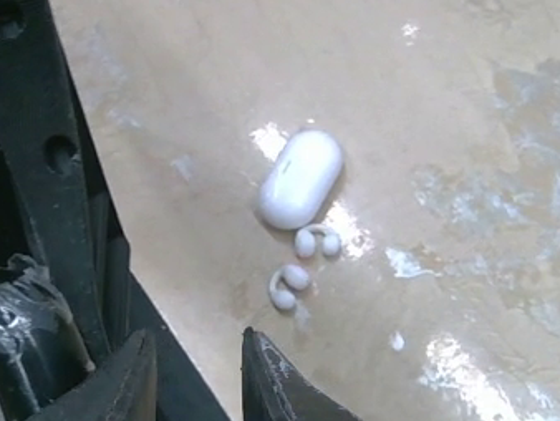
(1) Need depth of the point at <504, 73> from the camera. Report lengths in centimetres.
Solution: 43.8cm, roughly.
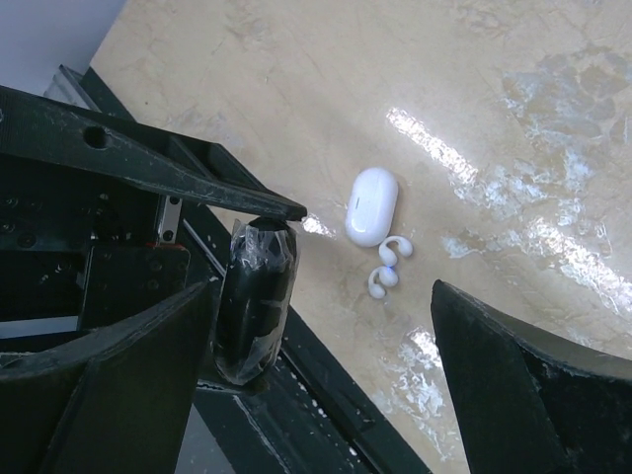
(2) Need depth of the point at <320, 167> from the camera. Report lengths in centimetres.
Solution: 36.7cm, roughly.
